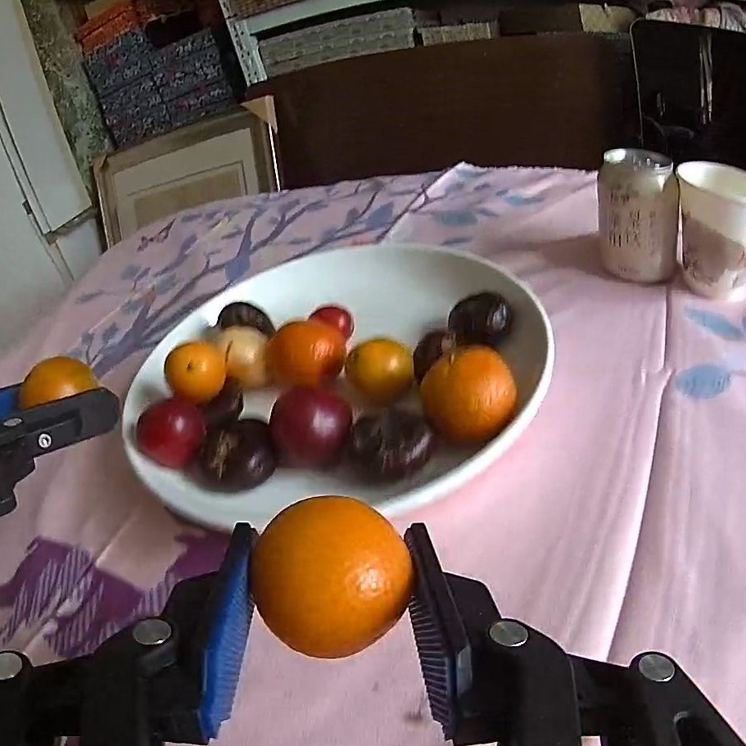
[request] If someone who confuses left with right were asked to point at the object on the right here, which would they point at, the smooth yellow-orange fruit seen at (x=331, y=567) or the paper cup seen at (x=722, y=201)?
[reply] The smooth yellow-orange fruit.
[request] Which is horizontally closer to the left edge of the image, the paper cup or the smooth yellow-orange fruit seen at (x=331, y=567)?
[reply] The smooth yellow-orange fruit.
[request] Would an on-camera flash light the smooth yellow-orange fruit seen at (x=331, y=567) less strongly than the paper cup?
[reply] No.
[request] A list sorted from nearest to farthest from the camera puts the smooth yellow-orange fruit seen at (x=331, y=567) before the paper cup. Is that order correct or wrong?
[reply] Correct.
